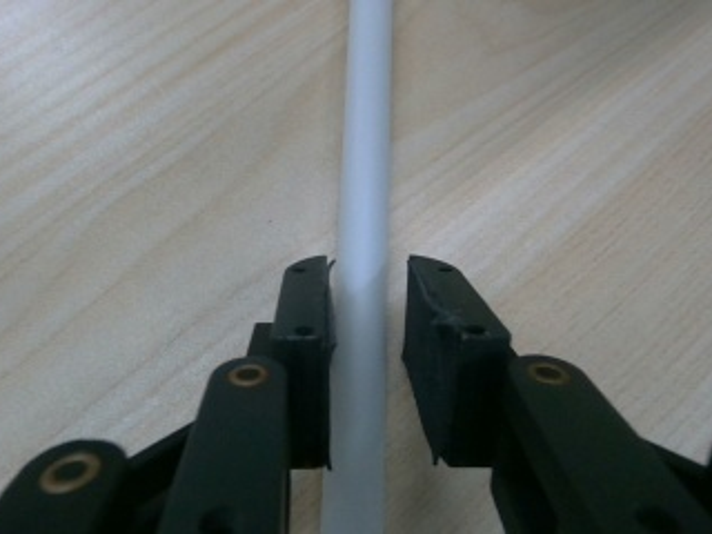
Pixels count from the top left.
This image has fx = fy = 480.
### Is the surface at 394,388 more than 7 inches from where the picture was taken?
no

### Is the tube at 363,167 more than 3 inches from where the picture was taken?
yes

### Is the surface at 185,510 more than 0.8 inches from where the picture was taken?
yes

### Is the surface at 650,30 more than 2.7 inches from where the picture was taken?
yes

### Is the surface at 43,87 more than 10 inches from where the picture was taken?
no

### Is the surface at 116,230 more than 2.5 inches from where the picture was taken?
yes

